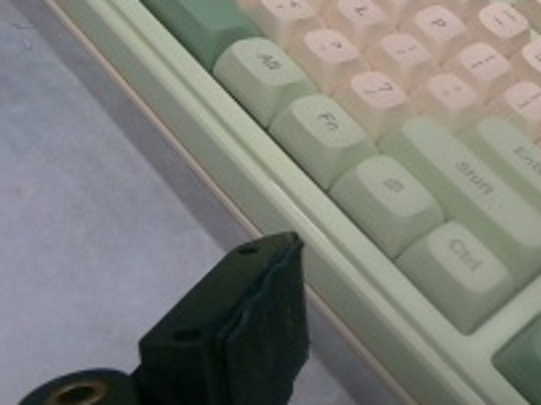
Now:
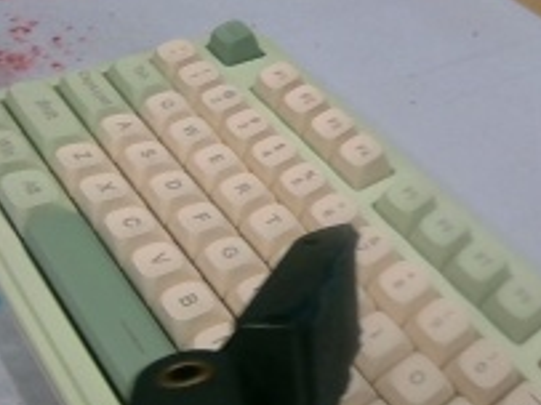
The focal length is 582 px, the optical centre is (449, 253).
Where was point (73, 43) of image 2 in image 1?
out of view
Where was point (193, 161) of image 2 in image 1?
out of view
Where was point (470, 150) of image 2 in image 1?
out of view
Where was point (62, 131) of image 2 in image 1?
out of view
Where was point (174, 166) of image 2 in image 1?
out of view
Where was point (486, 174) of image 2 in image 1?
out of view
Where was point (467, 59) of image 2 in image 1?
out of view
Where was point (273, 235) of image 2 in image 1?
out of view
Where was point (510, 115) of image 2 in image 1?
out of view
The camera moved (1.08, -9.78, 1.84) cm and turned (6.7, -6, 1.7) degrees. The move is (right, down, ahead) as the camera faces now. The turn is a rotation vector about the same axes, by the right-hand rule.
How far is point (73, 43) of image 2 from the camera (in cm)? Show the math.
Match in image 1: out of view, so can't triangulate
Depth by eye ≈ 29.1 cm
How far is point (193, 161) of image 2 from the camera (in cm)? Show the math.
Match in image 1: out of view, so can't triangulate
Depth by eye ≈ 21.2 cm
